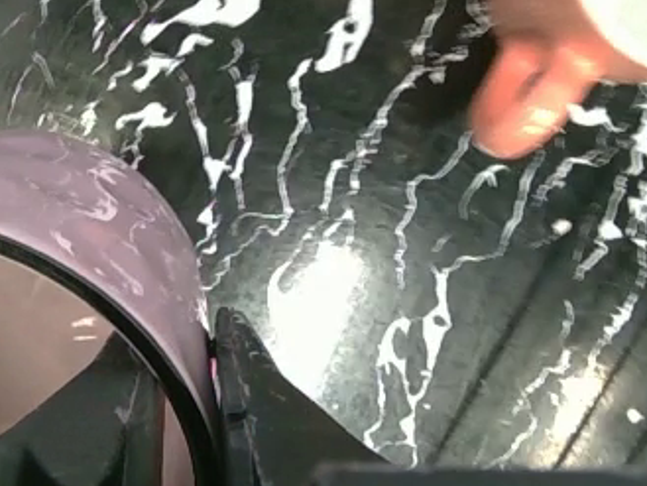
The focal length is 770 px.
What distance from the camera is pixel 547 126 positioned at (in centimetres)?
25.2

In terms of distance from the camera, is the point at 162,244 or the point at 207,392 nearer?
the point at 207,392

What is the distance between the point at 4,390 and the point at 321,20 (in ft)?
0.67

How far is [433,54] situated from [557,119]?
0.09 m

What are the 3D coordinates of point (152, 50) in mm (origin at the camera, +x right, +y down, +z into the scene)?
(-71, -80, 308)

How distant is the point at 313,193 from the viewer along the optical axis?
0.33 m

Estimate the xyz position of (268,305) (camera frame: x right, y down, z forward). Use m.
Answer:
(-0.024, 0.027, 0.328)

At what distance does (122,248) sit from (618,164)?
28.2 cm

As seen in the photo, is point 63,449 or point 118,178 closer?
point 63,449

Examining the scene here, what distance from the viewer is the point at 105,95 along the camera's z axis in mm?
307

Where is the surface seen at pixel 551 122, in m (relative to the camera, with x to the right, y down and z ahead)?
(0.070, -0.038, 0.252)

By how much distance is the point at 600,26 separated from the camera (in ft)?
0.76

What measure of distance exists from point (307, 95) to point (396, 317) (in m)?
0.10

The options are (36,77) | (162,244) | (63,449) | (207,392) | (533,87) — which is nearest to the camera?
(63,449)

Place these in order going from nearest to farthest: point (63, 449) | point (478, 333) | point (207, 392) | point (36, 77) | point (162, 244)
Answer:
1. point (63, 449)
2. point (207, 392)
3. point (162, 244)
4. point (36, 77)
5. point (478, 333)

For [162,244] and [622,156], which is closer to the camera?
[162,244]

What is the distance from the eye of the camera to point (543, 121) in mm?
251

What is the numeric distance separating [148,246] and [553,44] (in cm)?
18.2

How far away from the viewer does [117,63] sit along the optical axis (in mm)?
306

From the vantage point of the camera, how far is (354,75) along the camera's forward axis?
32.3 cm

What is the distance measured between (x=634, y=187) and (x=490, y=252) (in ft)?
0.22

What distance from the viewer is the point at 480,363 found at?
346 mm

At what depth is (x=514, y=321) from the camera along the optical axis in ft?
1.14
